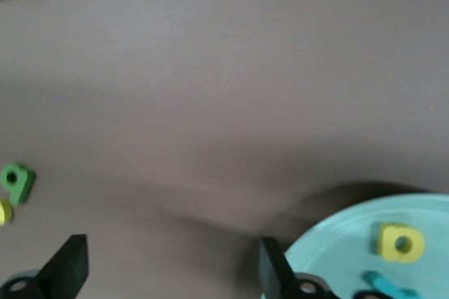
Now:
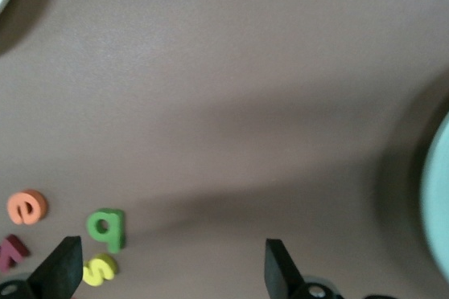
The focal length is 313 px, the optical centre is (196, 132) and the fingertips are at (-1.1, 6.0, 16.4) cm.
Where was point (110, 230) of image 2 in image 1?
[17, 184]
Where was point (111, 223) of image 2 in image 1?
[20, 178]
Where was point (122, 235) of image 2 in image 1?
[26, 193]
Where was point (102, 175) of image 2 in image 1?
[30, 136]
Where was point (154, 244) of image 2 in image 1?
[48, 212]
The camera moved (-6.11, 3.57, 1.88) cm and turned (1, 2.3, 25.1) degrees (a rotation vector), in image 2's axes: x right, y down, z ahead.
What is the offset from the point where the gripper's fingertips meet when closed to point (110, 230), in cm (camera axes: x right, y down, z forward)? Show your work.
Match in image 1: (17, 184)
Lens distortion: small
Without the rotation = (17, 184) rotated by (-1, -2.3, -25.1) degrees = (41, 267)
Parallax in x = 41 − 110 = -69 px
Pixels from centre = 41 − 196 = -155 px
Depth = (focal length × move right − pixels from centre × move ahead) / parallax = (313 × (-6.11) − (-155) × 1.88) / (-69) = (-1912.43 − (-291.4)) / (-69) = -1621.03 / (-69) = 23.5 cm
Right of the camera = (x − centre x) × depth / focal length = (110 − 196) × 23.5 / 313 = -6.5 cm
Down from the camera = (y − centre y) × depth / focal length = (230 − 132) × 23.5 / 313 = 7.4 cm
Offset = (right, down, depth) − fingertips = (-6.5, 7.4, 23.5) − (-1.1, 6.0, 16.4) = (-5.4, 1.4, 7.1) cm
Between the fingers? no
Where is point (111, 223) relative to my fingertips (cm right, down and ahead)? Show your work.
Match in image 1: (20, 178)
Lens distortion: small
Without the rotation = (20, 178) rotated by (-1, -2.3, -25.1) degrees = (41, 260)
Parallax in x = 41 − 111 = -70 px
Pixels from centre = 41 − 196 = -155 px
Depth = (focal length × move right − pixels from centre × move ahead) / parallax = (313 × (-6.11) − (-155) × 1.88) / (-70) = (-1912.43 − (-291.4)) / (-70) = -1621.03 / (-70) = 23.2 cm
Right of the camera = (x − centre x) × depth / focal length = (111 − 196) × 23.2 / 313 = -6.3 cm
Down from the camera = (y − centre y) × depth / focal length = (223 − 132) × 23.2 / 313 = 6.7 cm
Offset = (right, down, depth) − fingertips = (-6.3, 6.7, 23.2) − (-1.1, 6.0, 16.4) = (-5.2, 0.7, 6.8) cm
Between the fingers? no
